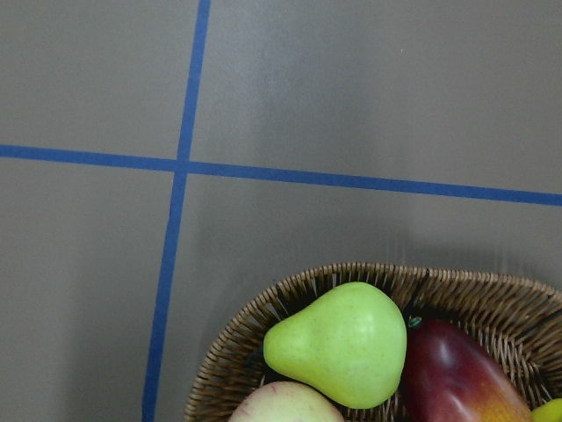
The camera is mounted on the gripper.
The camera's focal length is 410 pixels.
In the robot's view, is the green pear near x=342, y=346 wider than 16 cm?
no
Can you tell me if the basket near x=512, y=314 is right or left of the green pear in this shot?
right
